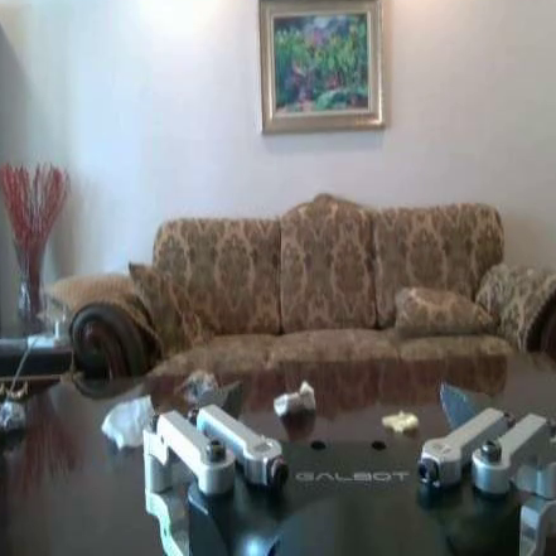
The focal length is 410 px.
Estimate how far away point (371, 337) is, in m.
1.931
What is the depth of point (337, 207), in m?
2.415
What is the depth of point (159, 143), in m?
2.645
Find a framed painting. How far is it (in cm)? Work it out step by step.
Location: (320, 39)
Edge pixels: (261, 64), (381, 61)
Span in pixels = √((381 - 261)² + (64 - 61)²) = 120 px
Actual span ≈ 76.4 cm
Distance from the camera = focal length × actual span / span in pixels = 410 × 76.4 / 120 = 261.0 cm
